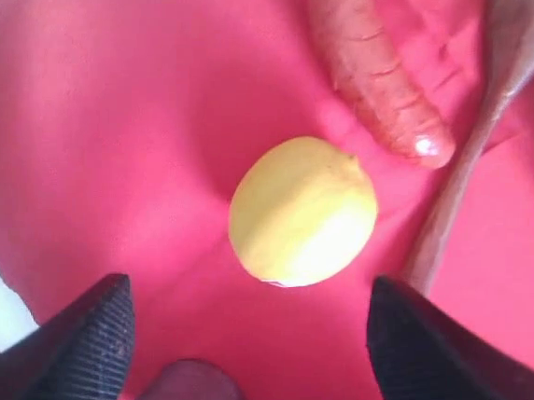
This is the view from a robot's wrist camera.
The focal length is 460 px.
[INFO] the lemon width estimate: 6.2 centimeters
